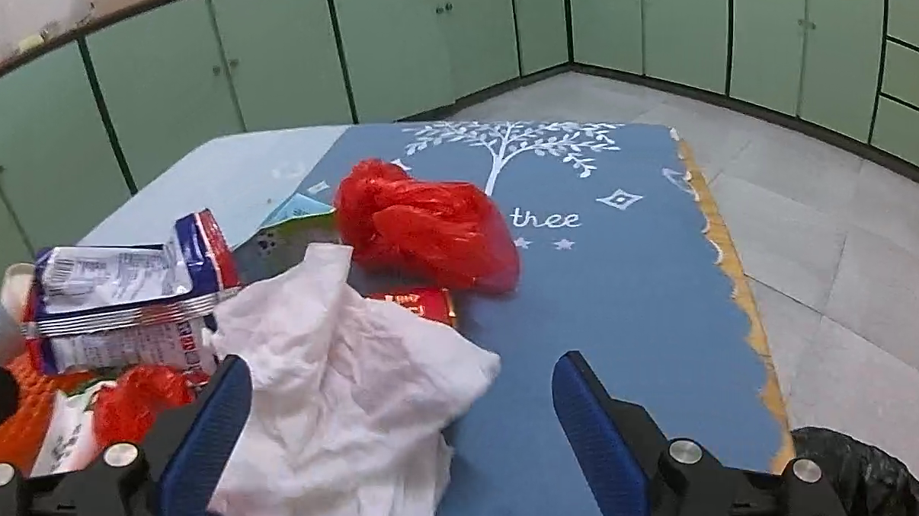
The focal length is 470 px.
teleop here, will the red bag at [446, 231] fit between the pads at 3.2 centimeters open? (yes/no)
No.

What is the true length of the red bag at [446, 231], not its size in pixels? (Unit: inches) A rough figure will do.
4

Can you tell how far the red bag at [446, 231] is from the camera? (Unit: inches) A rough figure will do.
8

